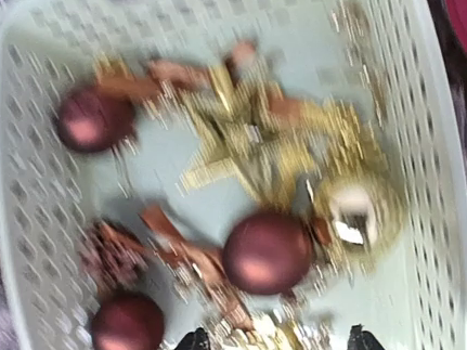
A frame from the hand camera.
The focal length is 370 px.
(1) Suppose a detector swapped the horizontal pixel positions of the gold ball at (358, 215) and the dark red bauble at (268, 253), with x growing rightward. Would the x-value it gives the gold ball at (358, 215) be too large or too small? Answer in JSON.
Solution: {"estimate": "too small"}
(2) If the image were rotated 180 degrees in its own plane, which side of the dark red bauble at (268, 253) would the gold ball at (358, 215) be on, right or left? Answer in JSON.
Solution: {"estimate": "left"}
